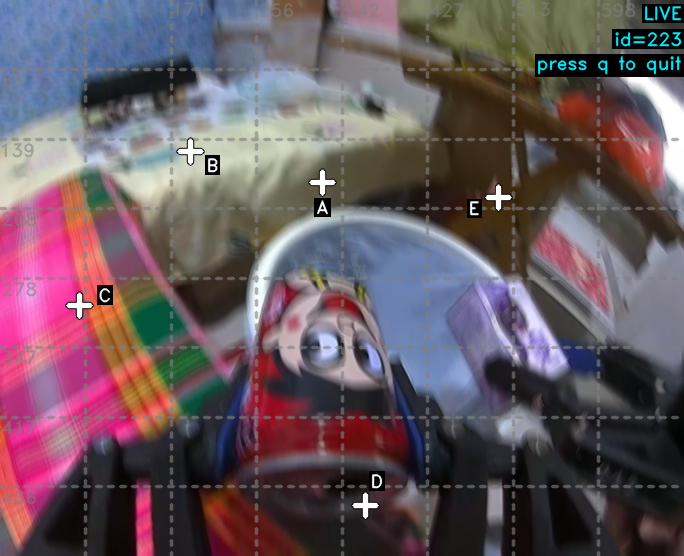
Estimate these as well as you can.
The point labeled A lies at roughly 67.0 cm from the camera.
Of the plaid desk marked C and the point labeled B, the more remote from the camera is the point labeled B.
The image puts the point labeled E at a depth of 52.5 cm.
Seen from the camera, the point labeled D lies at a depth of 7.8 cm.
